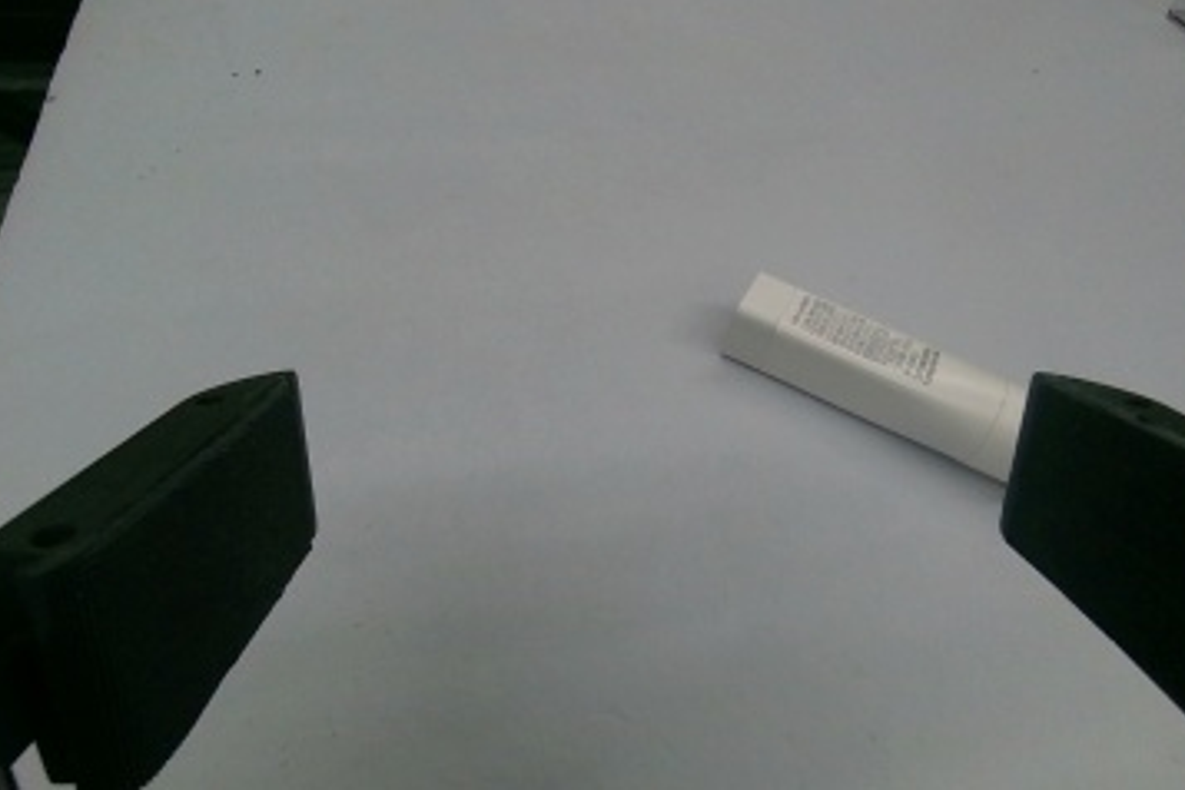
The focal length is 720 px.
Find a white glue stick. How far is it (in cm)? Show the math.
Location: (804, 340)
Edges: (861, 417), (899, 333)
Apparent size = sqrt((899 - 861)^2 + (417 - 333)^2) = 92 px
Real size: about 2.5 cm
Depth = focal length * real size / apparent size = 720 * 2.5 / 92 = 19.6 cm
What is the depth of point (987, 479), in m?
0.19
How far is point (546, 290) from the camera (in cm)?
21.5
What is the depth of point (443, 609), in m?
0.15
